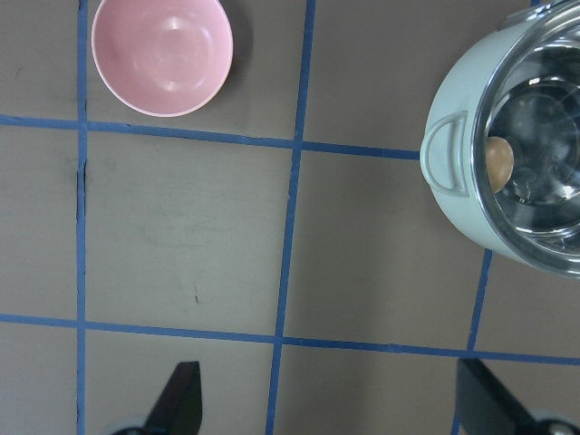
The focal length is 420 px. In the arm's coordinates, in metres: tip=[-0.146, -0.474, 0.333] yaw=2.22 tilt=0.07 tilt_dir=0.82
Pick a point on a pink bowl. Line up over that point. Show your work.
Pink bowl: pixel (161, 52)
Spot straight below the gripper: (299, 219)
Offset right in the image ~ -0.147 m
Offset up in the image ~ 0.184 m
Image right, in the arm's axes = (cos(yaw), sin(yaw)) = (cos(2.22), sin(2.22)) = (-0.605, 0.797)
Image up, in the arm's axes = (-sin(yaw), cos(yaw)) = (-0.797, -0.605)
Move = offset right * image right + offset up * image up = -0.147 * (-0.605, 0.797) + 0.184 * (-0.797, -0.605) = (-0.058, -0.228) m
Target = tip + move = (-0.146, -0.474) + (-0.058, -0.228) = (-0.204, -0.702) m
Length of the move = sqrt((-0.058)**2 + (-0.228)**2) = 0.235 m
Lined up already (within 0.02 m)? 0.235 >= 0.02, so no
